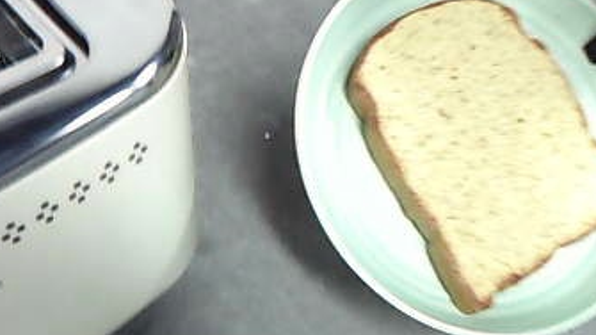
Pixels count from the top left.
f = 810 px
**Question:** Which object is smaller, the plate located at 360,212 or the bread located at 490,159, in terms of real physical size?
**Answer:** The bread

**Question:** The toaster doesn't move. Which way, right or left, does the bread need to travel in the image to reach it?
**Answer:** Left

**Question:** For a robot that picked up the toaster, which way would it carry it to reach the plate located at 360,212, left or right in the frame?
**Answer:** Right

